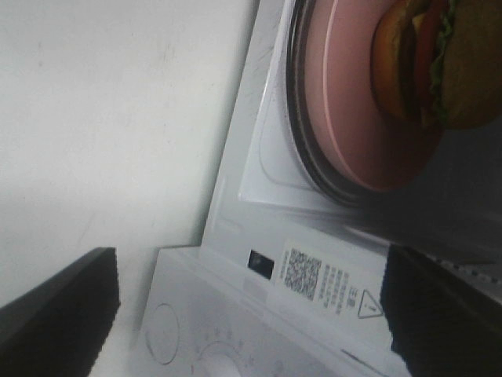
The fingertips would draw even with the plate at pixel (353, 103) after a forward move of 20.6 centimetres.
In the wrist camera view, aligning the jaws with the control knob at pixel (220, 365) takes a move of 1.6 centimetres left and 10.4 centimetres down.
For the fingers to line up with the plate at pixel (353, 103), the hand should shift 8.5 centimetres right.
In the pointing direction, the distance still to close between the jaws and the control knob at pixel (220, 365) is 6.4 centimetres.
